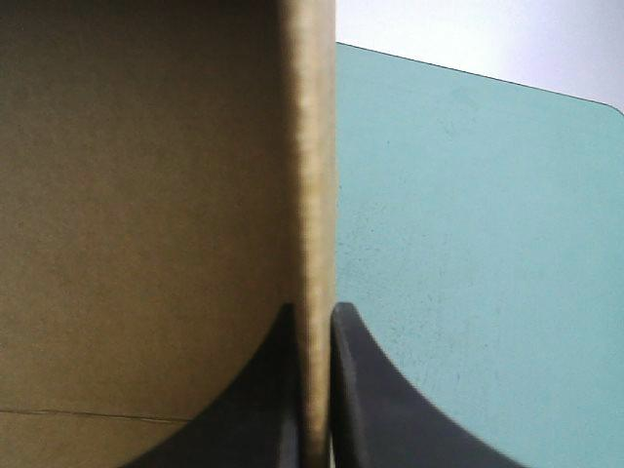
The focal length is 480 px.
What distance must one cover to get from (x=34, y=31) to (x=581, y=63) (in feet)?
2.354

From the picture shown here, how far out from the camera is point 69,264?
16.4 cm

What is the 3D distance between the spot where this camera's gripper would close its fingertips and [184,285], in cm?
6.0

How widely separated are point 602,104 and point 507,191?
0.698 feet

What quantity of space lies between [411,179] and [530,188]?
0.471 feet

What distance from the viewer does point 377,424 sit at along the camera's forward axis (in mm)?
70

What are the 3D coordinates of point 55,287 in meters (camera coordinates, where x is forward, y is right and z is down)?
(0.167, -0.088, 0.026)

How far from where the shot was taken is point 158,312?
0.547ft

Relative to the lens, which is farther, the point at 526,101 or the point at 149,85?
the point at 526,101

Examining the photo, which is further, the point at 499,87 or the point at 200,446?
the point at 499,87

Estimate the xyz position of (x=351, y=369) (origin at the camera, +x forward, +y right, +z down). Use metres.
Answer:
(0.087, 0.007, 0.028)

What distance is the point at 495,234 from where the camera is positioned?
0.539 meters

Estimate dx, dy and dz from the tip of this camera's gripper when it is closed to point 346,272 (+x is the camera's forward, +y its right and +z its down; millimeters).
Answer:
(376, 36, 31)

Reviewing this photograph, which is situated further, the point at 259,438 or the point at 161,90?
the point at 161,90

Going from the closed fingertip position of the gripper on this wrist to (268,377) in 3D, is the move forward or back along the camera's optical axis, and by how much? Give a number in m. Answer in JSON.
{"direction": "back", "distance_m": 0.038}

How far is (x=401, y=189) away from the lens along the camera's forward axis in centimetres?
55.1

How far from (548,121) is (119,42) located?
60.4 cm

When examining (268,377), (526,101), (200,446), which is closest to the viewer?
(200,446)

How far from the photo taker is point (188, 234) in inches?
6.20

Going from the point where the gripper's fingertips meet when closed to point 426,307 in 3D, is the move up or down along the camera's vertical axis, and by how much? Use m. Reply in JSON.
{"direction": "down", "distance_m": 0.066}

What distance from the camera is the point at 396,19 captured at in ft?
2.196

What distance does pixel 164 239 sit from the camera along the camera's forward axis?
159 mm

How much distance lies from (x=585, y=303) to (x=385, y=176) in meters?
0.250

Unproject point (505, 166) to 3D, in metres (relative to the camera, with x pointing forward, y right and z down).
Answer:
(0.583, 0.234, -0.054)

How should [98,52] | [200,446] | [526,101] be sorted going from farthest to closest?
[526,101]
[98,52]
[200,446]

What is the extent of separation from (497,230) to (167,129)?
470 mm

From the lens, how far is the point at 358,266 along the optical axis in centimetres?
50.3
